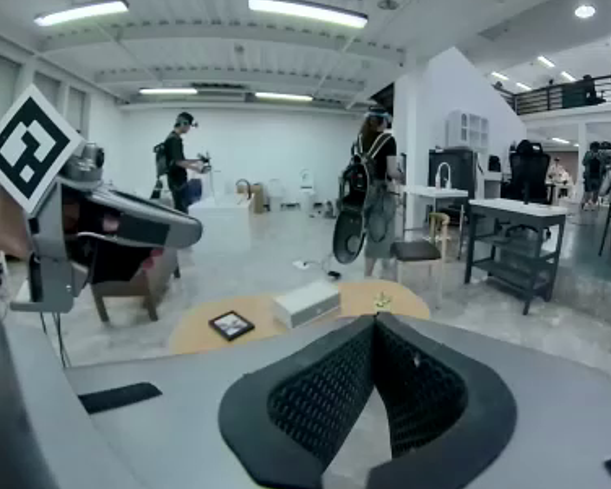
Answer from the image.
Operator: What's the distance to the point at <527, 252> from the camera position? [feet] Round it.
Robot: Maybe 5 ft.
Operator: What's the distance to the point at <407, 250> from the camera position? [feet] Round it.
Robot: Maybe 6 ft.
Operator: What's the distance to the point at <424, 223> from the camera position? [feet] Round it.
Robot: Maybe 10 ft.
